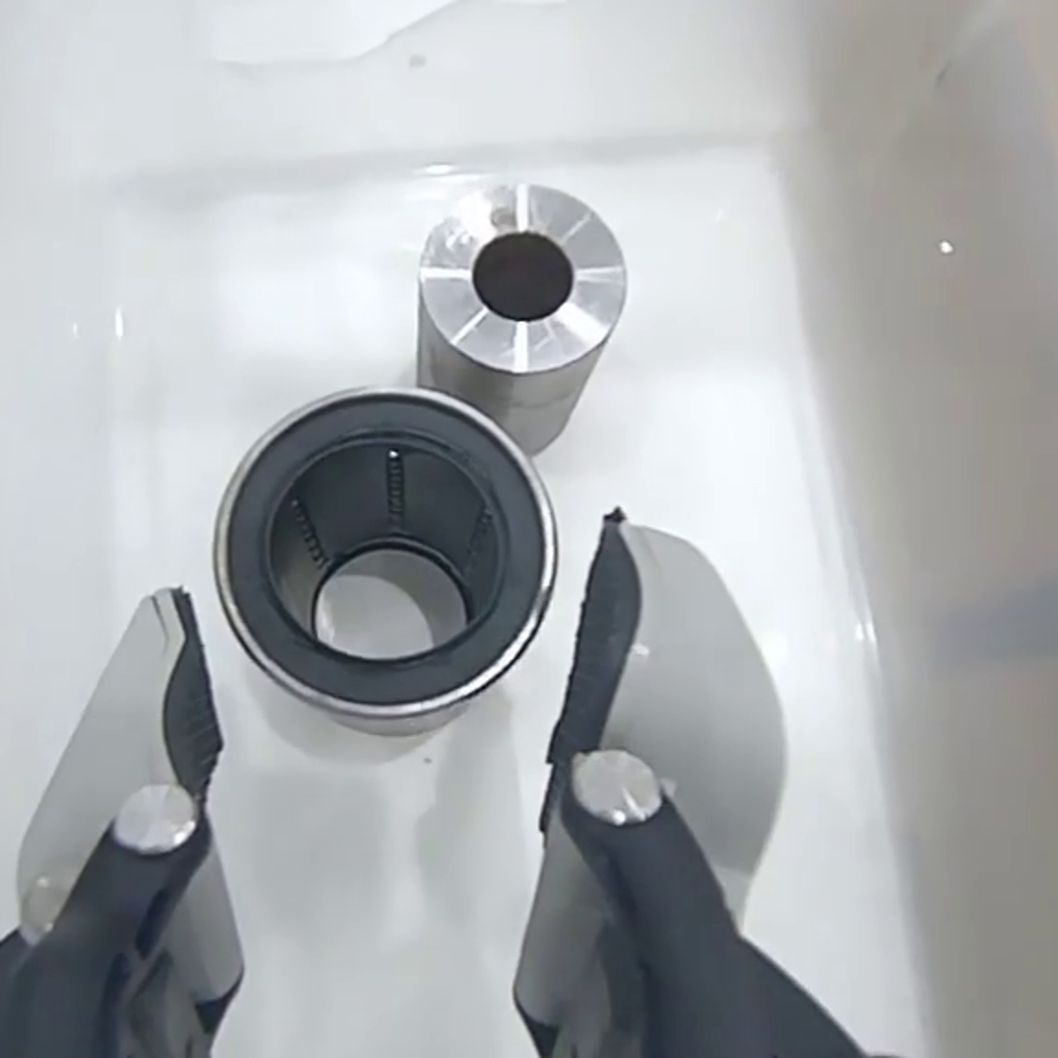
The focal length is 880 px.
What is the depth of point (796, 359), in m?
0.21
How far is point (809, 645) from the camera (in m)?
0.20
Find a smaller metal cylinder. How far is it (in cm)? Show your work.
Location: (518, 283)
Edges: (421, 257), (601, 350)
Size in pixels = √((601 − 421)² + (350 − 257)²) = 203 px
Physical size ≈ 3.7 cm
Depth = focal length × physical size / size in pixels = 880 × 3.7 / 203 = 16.0 cm
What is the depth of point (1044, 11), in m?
0.13
